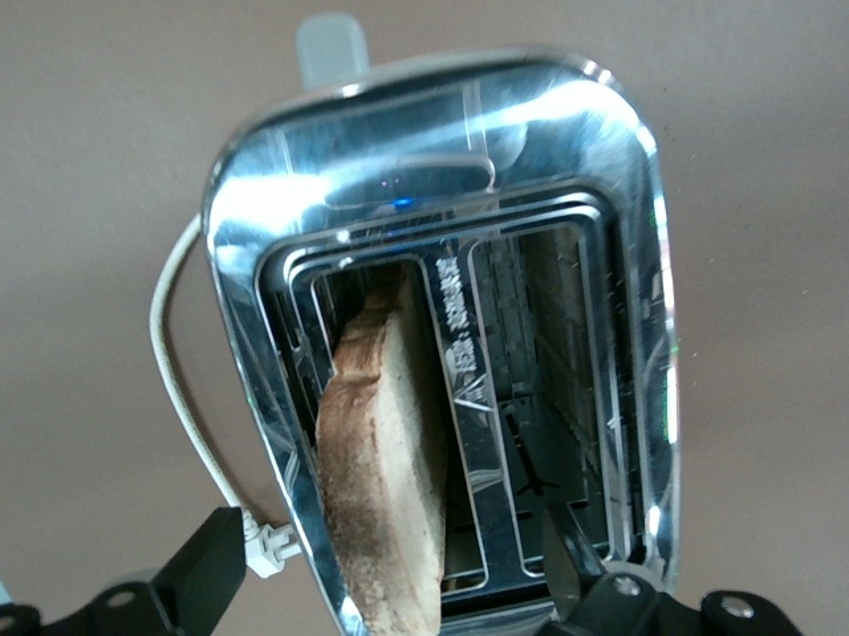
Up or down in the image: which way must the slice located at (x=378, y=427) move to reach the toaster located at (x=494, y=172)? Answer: up
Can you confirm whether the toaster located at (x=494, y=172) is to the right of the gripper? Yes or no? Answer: yes
